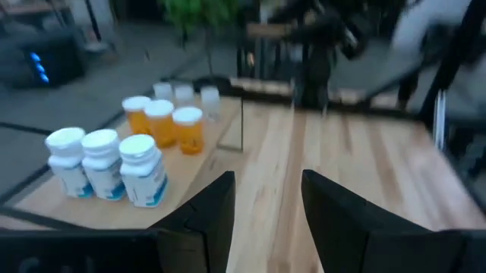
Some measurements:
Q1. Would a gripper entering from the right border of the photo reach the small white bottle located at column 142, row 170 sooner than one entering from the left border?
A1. no

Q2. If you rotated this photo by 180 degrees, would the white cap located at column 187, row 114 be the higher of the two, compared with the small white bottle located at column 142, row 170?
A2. no

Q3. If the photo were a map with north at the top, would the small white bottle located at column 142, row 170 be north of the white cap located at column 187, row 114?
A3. no

